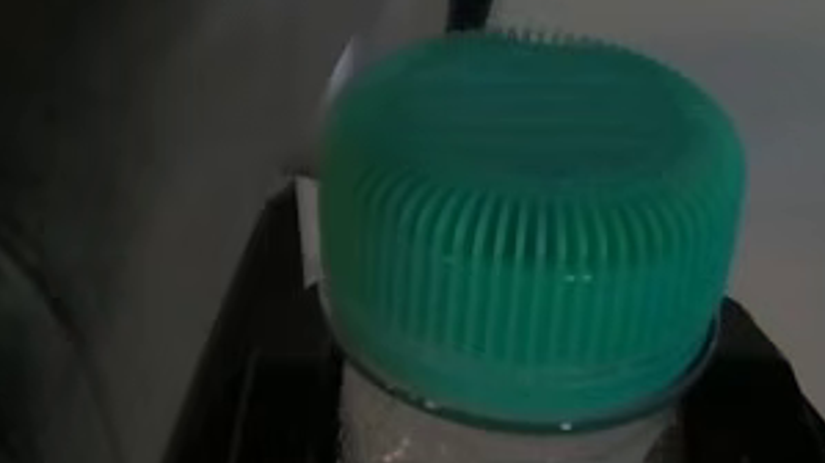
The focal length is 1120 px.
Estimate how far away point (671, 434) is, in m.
0.078
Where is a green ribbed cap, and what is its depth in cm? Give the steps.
Position in the image: (528, 197)
Endpoints: (322, 211), (731, 250)
Apparent size = √((731 - 322)² + (250 - 211)²) = 411 px
Real size ≈ 2.7 cm
Depth = focal length · real size / apparent size = 1120 · 2.7 / 411 = 7.4 cm
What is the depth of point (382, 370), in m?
0.074
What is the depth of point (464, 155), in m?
0.072
